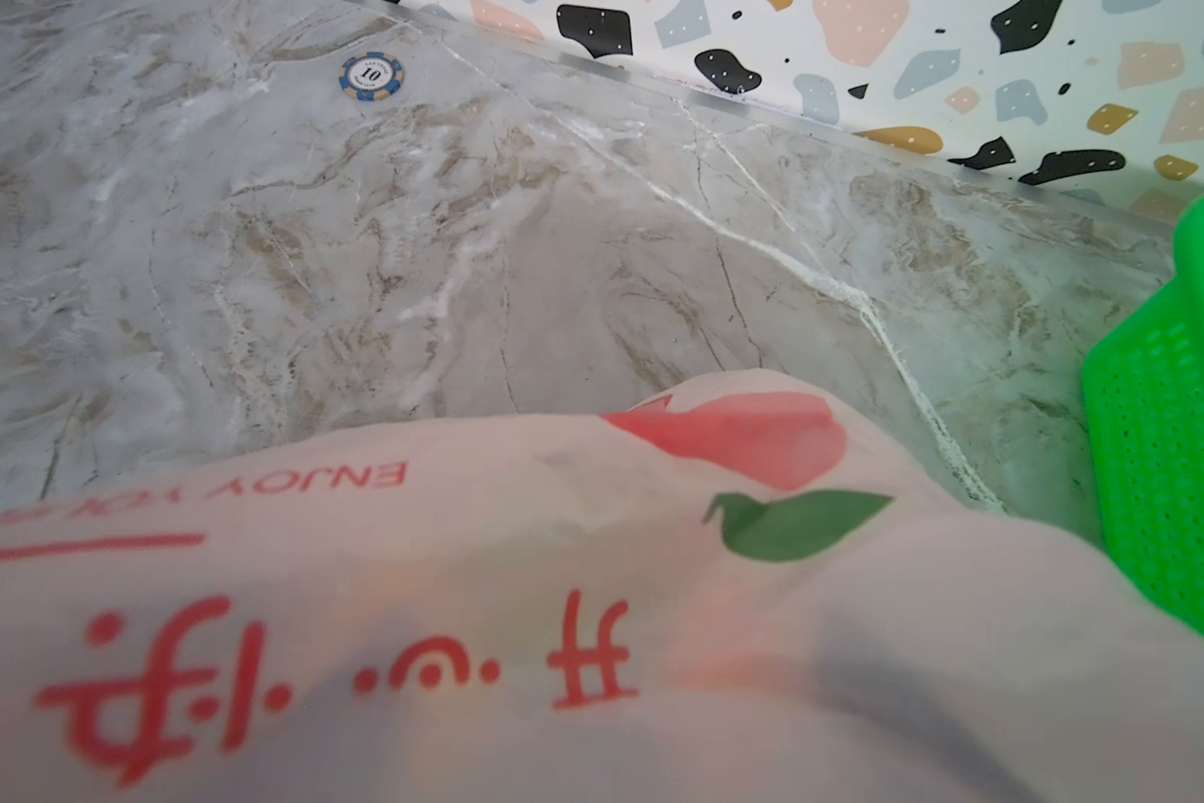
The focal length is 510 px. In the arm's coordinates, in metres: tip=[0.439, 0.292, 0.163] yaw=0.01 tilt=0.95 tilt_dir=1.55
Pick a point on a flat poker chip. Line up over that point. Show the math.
Flat poker chip: at (372, 76)
Where the gripper would land: (596, 629)
Error right in the picture ~ -0.151 m
Error up in the picture ~ 0.303 m
Picture right, in the arm's axes = (cos(yaw), sin(yaw)) = (cos(0.01), sin(0.01)) = (1.000, 0.010)
Picture up, in the arm's axes = (-sin(yaw), cos(yaw)) = (-0.010, 1.000)
Move = error right * picture right + error up * picture up = -0.151 * (1.000, 0.010) + 0.303 * (-0.010, 1.000) = (-0.154, 0.301) m
Target = tip + move = (0.439, 0.292) + (-0.154, 0.301) = (0.285, 0.593) m
Length of the move = sqrt((-0.154)**2 + 0.301**2) = 0.338 m
Lined up before moving (within 0.02 m)? 0.338 >= 0.02, so no
